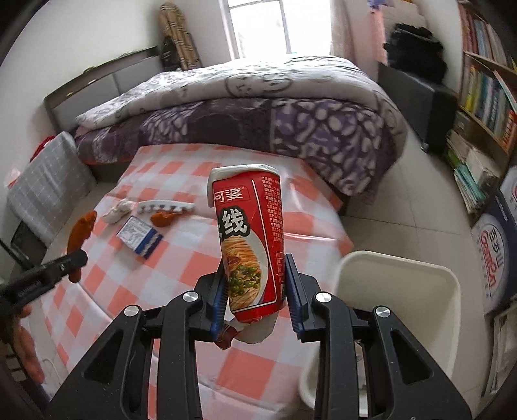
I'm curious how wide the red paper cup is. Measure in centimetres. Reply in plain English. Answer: Something like 3.3 cm.
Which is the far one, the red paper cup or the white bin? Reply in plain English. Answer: The white bin is further.
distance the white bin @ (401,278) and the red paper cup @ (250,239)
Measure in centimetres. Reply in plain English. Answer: Roughly 28.4 cm in a straight line.
